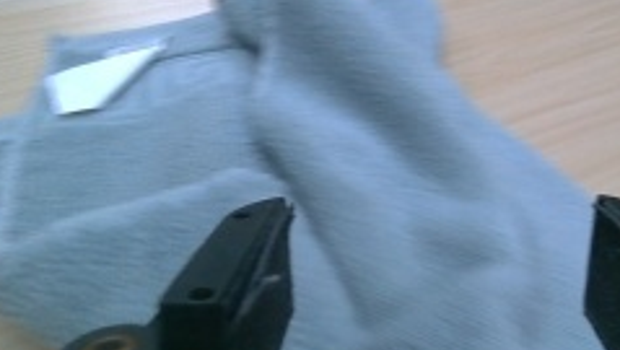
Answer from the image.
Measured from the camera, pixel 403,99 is 26.8 cm away.
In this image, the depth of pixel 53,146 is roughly 27.6 cm.
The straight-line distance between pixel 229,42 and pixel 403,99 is 12.4 cm.
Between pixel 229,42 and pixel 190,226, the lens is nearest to pixel 190,226.
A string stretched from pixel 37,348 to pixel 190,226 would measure 7.1 cm.
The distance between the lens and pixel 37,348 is 21.8 cm.
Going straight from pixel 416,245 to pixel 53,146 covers 17.3 cm.
